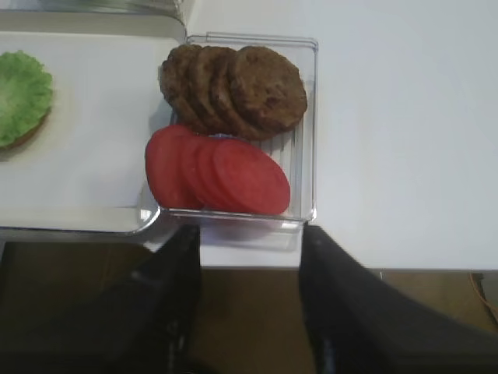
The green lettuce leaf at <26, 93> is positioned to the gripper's left.
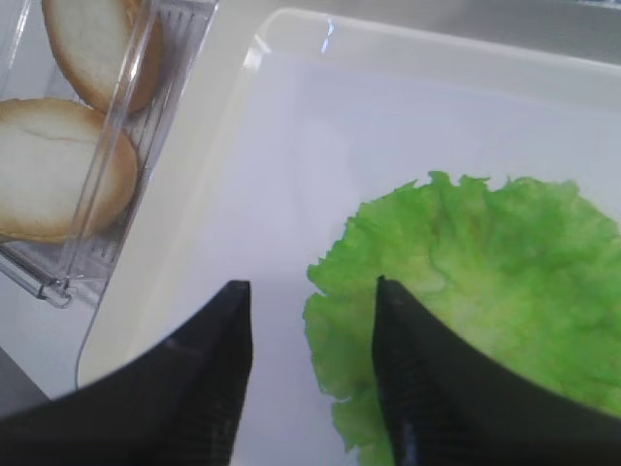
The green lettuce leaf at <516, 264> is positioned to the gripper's right.
